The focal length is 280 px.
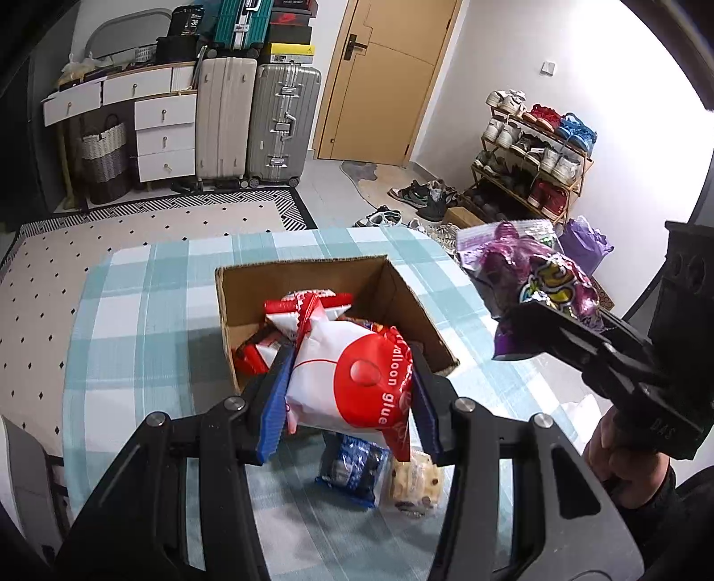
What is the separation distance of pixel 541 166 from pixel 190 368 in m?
2.004

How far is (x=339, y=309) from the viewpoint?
1.103 feet

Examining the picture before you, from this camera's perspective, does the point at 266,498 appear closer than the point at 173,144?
Yes

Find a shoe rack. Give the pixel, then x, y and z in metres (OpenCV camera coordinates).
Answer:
[548, 133], at (1.337, -0.991, 1.287)

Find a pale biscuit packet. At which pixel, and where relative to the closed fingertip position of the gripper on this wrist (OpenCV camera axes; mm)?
[415,485], offset (81, 219, 134)

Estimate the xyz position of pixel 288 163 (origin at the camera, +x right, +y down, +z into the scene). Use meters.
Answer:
(-0.468, -0.890, 1.921)

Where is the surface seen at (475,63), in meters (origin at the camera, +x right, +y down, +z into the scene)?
(1.356, -2.354, 2.039)

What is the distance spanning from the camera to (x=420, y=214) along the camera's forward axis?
220.4 cm

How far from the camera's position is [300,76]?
1.412m

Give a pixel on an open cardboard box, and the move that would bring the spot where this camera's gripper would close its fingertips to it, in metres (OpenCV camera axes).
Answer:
[402, 291], offset (0.073, -0.021, 0.249)

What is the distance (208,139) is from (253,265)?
1.734m

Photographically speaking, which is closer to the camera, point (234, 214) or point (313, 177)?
point (234, 214)

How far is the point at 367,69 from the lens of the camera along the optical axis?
2.226 m

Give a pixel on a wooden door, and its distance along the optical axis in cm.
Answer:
(384, 76), 234.4 cm

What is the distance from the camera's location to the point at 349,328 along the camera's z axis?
0.117m

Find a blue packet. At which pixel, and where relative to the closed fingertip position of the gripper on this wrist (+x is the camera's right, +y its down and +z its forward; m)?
[353, 469], offset (0.003, 0.181, 0.129)

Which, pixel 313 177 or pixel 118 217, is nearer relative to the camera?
pixel 118 217

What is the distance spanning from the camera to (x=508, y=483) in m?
0.288

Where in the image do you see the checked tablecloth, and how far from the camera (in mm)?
(147, 313), 361 mm

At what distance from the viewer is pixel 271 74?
4.374ft

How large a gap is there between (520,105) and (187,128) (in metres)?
2.325

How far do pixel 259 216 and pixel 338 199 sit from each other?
701 mm

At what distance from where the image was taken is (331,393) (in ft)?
0.327
